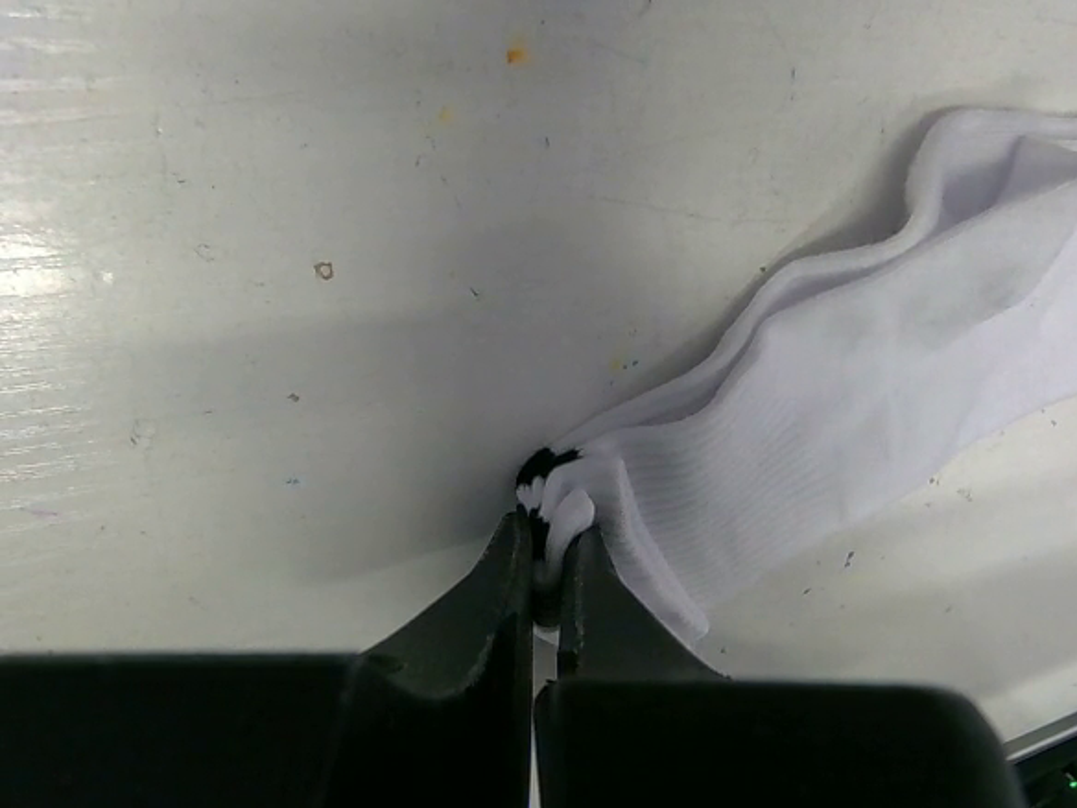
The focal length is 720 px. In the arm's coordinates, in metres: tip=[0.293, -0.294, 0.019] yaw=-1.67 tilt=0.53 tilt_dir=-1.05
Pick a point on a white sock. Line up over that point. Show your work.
White sock: at (1022, 294)
Where the gripper would land: (540, 505)
Offset right in the picture ≈ 0.109 m
Offset up in the picture ≈ 0.039 m
Picture right, in the arm's axes = (cos(yaw), sin(yaw)) = (cos(-1.67), sin(-1.67)) = (-0.099, -0.995)
Picture up, in the arm's axes = (-sin(yaw), cos(yaw)) = (0.995, -0.099)
Move = offset right × picture right + offset up × picture up = 0.109 × (-0.099, -0.995) + 0.039 × (0.995, -0.099) = (0.028, -0.112) m
New position = tip + move = (0.293, -0.294) + (0.028, -0.112) = (0.321, -0.406) m
Distance to move = √(0.028² + (-0.112)²) = 0.115 m
Lined up already (within 0.02 m)? 0.115 ≥ 0.02, so no
